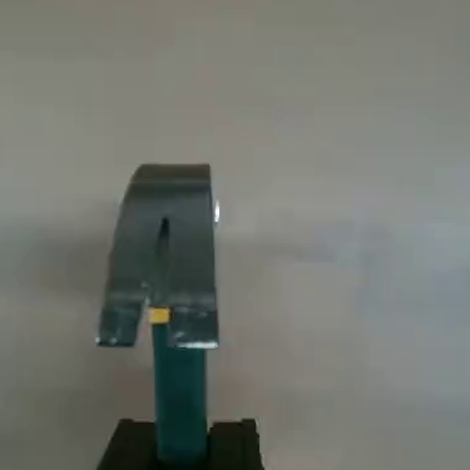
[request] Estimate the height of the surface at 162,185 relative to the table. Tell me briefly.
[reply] The surface at 162,185 is 4.8 in above the table.
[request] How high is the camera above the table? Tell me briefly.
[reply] The camera is 9.7 in above the table.
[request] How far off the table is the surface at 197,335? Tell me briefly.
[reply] The surface at 197,335 is 5.7 in above the table.
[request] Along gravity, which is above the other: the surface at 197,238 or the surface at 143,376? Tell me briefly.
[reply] Of the surface at 197,238 and the surface at 143,376, the surface at 197,238 is higher.
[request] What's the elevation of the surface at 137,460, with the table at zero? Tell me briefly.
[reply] The surface at 137,460 is 5.3 in above the table.
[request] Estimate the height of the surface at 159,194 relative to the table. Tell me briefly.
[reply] Measured up from the table, the surface at 159,194 is at 4.9 in.
